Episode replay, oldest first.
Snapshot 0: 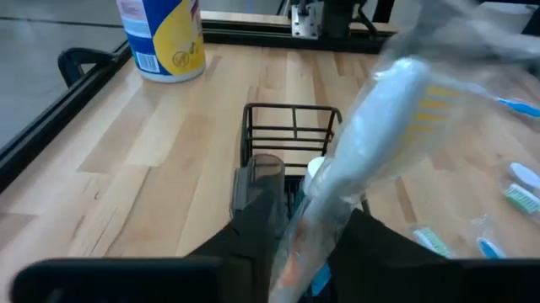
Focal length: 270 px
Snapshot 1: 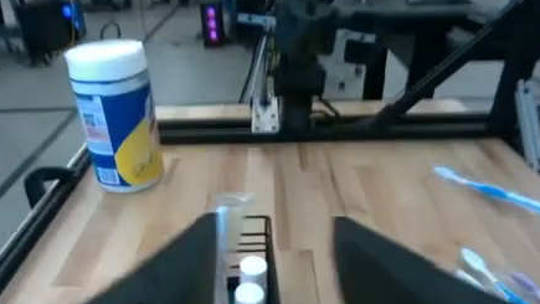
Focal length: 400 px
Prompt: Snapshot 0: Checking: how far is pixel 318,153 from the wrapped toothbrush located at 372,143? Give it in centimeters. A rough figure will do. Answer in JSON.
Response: {"answer_cm": 26}

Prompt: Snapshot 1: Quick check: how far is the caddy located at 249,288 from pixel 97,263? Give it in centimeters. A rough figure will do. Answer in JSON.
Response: {"answer_cm": 26}

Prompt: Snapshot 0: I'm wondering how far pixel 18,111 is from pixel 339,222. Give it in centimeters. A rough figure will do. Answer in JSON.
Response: {"answer_cm": 232}

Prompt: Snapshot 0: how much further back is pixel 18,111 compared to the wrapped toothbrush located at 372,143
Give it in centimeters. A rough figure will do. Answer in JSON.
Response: {"answer_cm": 164}

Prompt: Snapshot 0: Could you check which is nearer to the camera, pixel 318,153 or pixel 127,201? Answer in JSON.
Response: {"answer": "pixel 127,201"}

